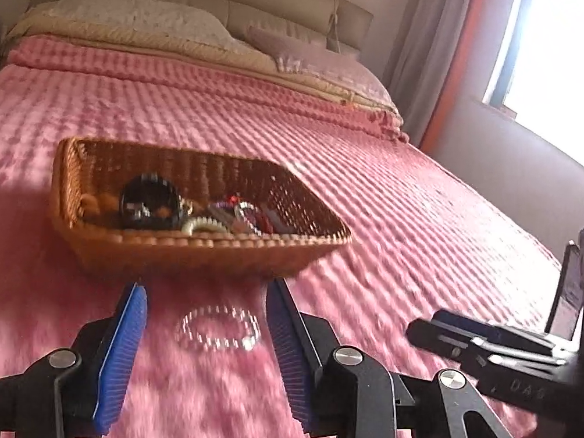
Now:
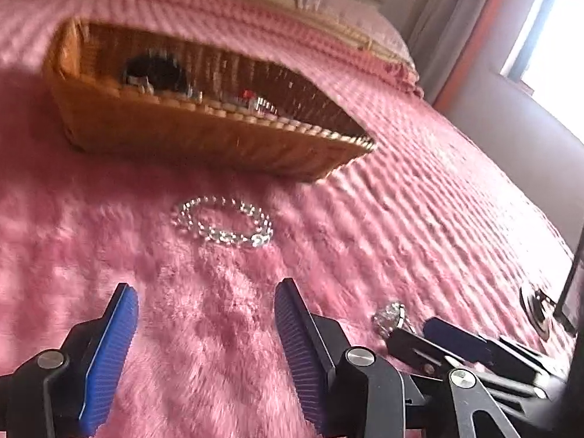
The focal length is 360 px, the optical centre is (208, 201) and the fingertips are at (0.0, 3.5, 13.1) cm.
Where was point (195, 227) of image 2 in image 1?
[195, 339]
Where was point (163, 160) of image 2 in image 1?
[163, 277]
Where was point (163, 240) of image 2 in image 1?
[169, 355]
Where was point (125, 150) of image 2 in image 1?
[130, 272]
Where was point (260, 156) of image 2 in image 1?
[246, 266]
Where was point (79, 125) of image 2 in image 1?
[89, 259]
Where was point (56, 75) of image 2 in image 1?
[64, 221]
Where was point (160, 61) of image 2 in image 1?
[152, 184]
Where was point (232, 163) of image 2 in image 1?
[223, 271]
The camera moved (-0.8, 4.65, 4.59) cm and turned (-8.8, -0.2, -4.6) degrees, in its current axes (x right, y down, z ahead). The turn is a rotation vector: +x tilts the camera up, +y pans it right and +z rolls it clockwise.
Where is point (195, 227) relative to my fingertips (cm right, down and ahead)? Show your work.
Match in image 1: (195, 339)
Lens distortion: too large to triangulate
Estimated depth ≈ 22.8 cm
Right of the camera = (x − centre x) × depth / focal length = (195 − 208) × 22.8 / 360 = -0.8 cm
Down from the camera = (y − centre y) × depth / focal length = (227 − 201) × 22.8 / 360 = 1.6 cm
Offset = (right, down, depth) − fingertips = (-0.8, 1.6, 22.8) − (0.0, 3.5, 13.1) = (-0.8, -1.9, 9.7) cm
Between the fingers? no
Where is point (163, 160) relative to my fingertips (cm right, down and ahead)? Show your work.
Match in image 1: (163, 277)
Lens distortion: small
Without the rotation = (163, 277) rotated by (8.8, 0.2, 4.6) degrees = (161, 217)
Disparity in y = 217 − 160 = 57 px
Pixels from centre = 217 − 201 = 16 px
Depth = (focal length × move down − pixels from centre × move ahead) / disparity = (360 × 4.65 − 16 × 4.59) / 57 = (1674 − 73.44) / 57 = 1600.56 / 57 = 28.1 cm
Right of the camera = (x − centre x) × depth / focal length = (163 − 208) × 28.1 / 360 = -3.5 cm
Down from the camera = (y − centre y) × depth / focal length = (160 − 201) × 28.1 / 360 = -3.2 cm
Offset = (right, down, depth) − fingertips = (-3.5, -3.2, 28.1) − (0.0, 3.5, 13.1) = (-3.5, -6.7, 15.0) cm
Between the fingers? no
